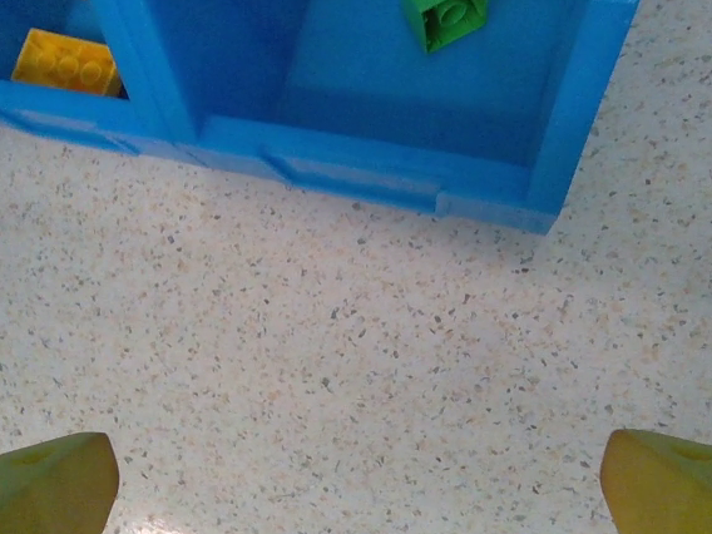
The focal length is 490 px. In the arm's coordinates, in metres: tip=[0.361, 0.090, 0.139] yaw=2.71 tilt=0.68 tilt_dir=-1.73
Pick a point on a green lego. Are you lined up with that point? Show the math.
Green lego: pixel (444, 0)
Going straight down, the gripper lands at: (419, 407)
Gap right in the picture ≈ 0.020 m
Gap up in the picture ≈ 0.176 m
Picture right, in the arm's axes = (cos(yaw), sin(yaw)) = (cos(2.71), sin(2.71)) = (-0.908, 0.418)
Picture up, in the arm's axes = (-sin(yaw), cos(yaw)) = (-0.418, -0.908)
Move = gap right × picture right + gap up × picture up = 0.020 × (-0.908, 0.418) + 0.176 × (-0.418, -0.908) = (-0.092, -0.151) m
Goal = tip + move = (0.361, 0.090) + (-0.092, -0.151) = (0.269, -0.061) m
Distance to move = √((-0.092)² + (-0.151)²) = 0.177 m
Lined up (within 0.02 m)? 0.177 ≥ 0.02, so no
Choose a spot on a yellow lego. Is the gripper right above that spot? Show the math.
Yellow lego: pixel (57, 62)
Going straight down, the gripper lands at: (419, 407)
Gap right in the picture ≈ -0.184 m
Gap up in the picture ≈ 0.180 m
Picture right, in the arm's axes = (cos(yaw), sin(yaw)) = (cos(2.71), sin(2.71)) = (-0.908, 0.418)
Picture up, in the arm's axes = (-sin(yaw), cos(yaw)) = (-0.418, -0.908)
Move = gap right × picture right + gap up × picture up = -0.184 × (-0.908, 0.418) + 0.180 × (-0.418, -0.908) = (0.092, -0.240) m
Goal = tip + move = (0.361, 0.090) + (0.092, -0.240) = (0.453, -0.150) m
Distance to move = √(0.092² + (-0.240)²) = 0.257 m
Lined up (within 0.02 m)? 0.257 ≥ 0.02, so no
